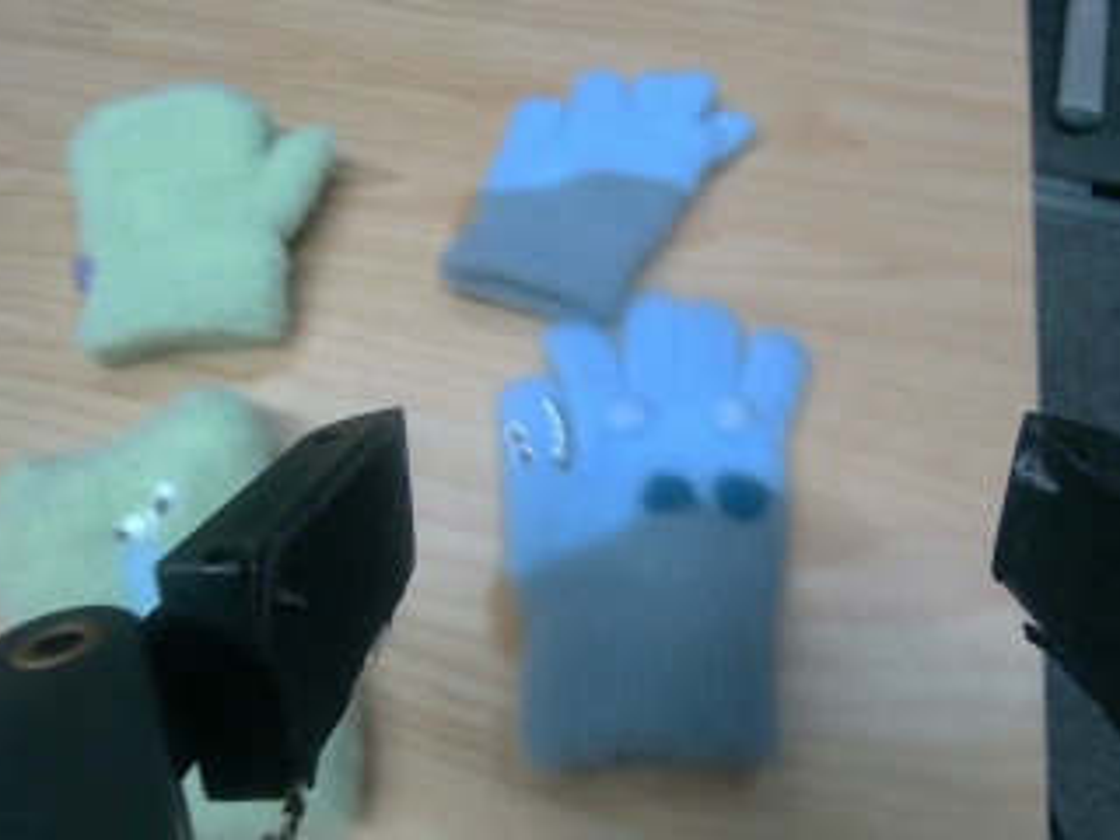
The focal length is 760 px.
(1) If a zoomed-in crop is centered on the blue glove at (607, 159) and I want it on the pale green mitten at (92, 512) instead, which way do I slide the crop, right or left?
Solution: left
(2) Moving the pale green mitten which way, left or right, would make it more off-centre in the picture?
Solution: left
(3) To stop the blue glove at (607, 159) from being pushed sideways into the fuzzy green glove at (194, 183), which side of the blue glove at (607, 159) should a stopper go on, left or right, as the camera sees it?
Solution: left
(4) Is a small leftward camera yaw a good way to centre the fuzzy green glove at (194, 183)?
Solution: yes
(5) Under the rule 'ignore the pale green mitten unless it is the nearer of it and the blue glove at (607, 159) to the lens', is the pale green mitten ignored?
Solution: no
